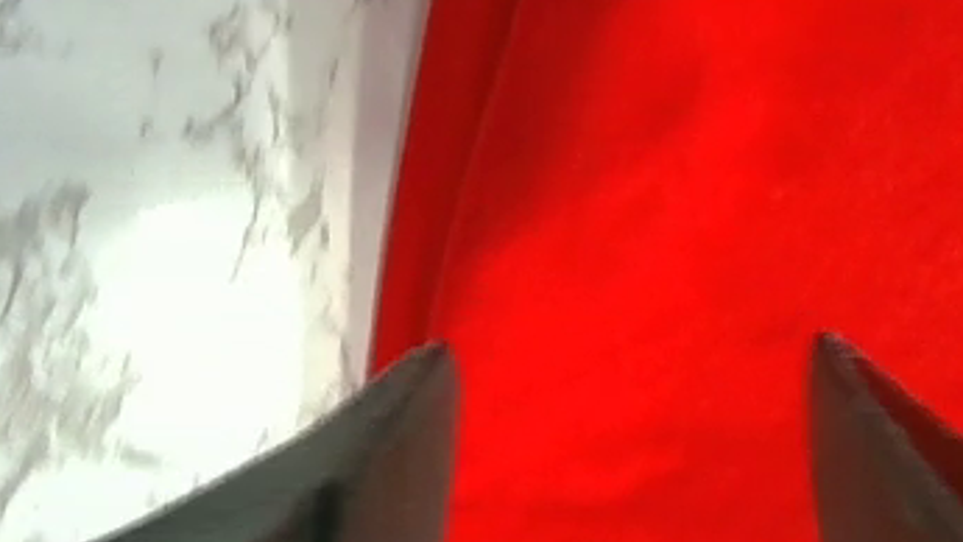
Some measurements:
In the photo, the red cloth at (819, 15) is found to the right of the gripper.
